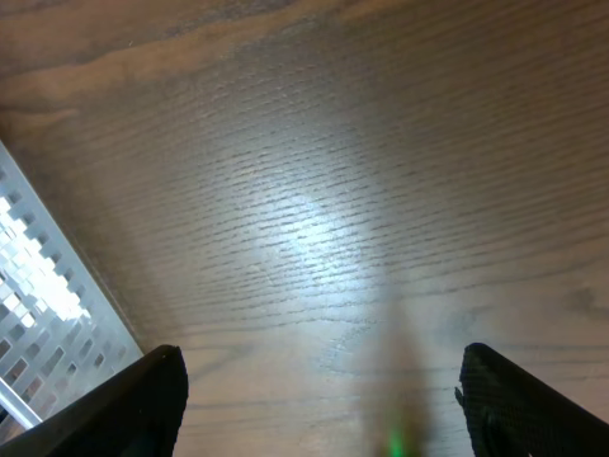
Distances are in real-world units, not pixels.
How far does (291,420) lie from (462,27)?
302mm

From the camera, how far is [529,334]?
10.28 inches

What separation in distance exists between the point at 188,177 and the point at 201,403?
0.659 feet

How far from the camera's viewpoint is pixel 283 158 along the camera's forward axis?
8.55 inches

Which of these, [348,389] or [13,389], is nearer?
[13,389]

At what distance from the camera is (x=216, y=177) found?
0.23m

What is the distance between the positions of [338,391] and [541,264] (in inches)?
6.67

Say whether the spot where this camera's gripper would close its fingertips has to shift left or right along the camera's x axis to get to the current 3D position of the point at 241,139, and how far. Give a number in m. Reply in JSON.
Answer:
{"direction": "left", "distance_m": 0.035}

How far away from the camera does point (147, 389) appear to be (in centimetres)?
7.7

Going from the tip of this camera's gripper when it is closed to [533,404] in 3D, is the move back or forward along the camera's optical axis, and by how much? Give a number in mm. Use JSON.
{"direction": "back", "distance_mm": 30}

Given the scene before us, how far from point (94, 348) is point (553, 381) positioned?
0.31m

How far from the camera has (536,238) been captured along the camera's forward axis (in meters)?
0.23

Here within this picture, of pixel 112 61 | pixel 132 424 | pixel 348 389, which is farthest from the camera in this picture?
pixel 348 389

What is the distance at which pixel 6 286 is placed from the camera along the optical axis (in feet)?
0.74

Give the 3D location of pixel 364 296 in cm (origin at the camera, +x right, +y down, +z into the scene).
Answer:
(3.8, 4.3, 25.9)

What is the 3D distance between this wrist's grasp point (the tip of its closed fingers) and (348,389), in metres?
0.23

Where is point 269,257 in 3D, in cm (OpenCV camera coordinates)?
(-2.1, 1.7, 25.1)

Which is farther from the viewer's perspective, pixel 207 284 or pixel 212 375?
pixel 212 375

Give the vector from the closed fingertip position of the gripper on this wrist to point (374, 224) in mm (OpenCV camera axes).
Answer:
(37, -37, 137)

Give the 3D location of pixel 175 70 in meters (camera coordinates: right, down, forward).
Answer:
(-0.062, -0.076, 0.200)

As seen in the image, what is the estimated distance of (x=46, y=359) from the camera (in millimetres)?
231

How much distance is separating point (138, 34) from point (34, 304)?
0.16 metres

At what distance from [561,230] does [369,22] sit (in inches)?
5.94

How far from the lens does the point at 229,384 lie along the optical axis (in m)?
0.32

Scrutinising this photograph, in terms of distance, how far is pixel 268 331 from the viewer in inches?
11.20

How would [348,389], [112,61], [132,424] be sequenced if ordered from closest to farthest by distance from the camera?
1. [132,424]
2. [112,61]
3. [348,389]

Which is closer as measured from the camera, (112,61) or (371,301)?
(112,61)
